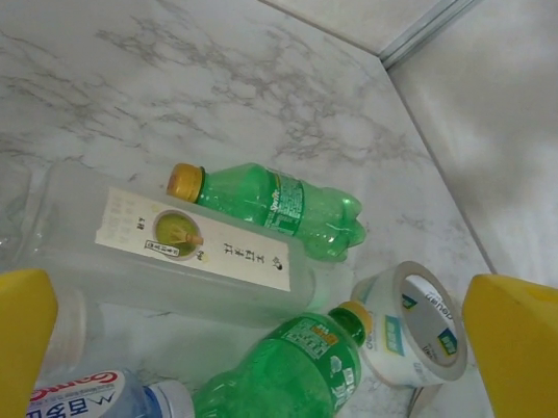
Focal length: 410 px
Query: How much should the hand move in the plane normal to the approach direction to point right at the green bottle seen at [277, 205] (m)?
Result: 0.012 m right, 0.095 m down
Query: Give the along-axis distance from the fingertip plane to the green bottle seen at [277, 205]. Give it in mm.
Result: about 173 mm
